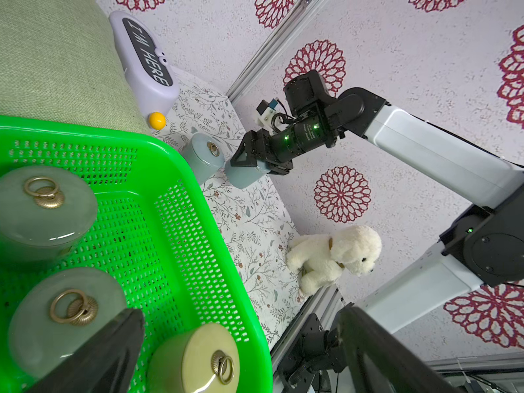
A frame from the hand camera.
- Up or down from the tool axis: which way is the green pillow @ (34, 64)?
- To aim directly at the green pillow @ (34, 64), the end effector must shift, in its own frame, up.
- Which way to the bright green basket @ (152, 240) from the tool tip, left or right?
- left
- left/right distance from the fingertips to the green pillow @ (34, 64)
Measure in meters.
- 0.209 m to the left to line up with the green pillow @ (34, 64).
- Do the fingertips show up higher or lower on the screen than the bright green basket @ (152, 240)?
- The fingertips are lower in the image.
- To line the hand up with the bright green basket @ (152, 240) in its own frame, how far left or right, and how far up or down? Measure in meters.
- The alignment correction needed for the bright green basket @ (152, 240) in the gripper frame is 0.152 m to the left and 0.132 m down.
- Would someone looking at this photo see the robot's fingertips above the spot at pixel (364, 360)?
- Yes.
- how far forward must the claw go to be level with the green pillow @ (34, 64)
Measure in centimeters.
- Roughly 18.4 cm.
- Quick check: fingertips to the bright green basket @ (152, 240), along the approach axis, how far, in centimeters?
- Estimated 21.9 cm.
